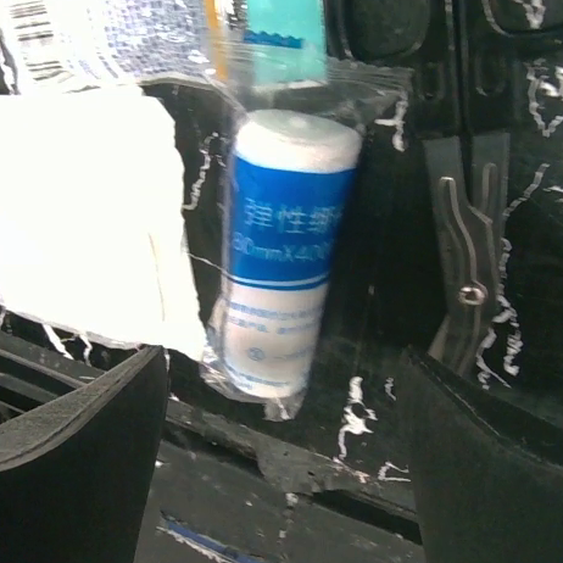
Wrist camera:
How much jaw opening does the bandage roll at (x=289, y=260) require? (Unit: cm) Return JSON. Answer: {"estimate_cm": 2.9}
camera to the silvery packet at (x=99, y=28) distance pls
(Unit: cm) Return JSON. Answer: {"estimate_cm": 14.2}
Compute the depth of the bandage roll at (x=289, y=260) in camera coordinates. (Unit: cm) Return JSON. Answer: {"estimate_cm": 13.6}
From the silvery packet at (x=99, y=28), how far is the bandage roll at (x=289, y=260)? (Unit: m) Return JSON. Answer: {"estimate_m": 0.082}
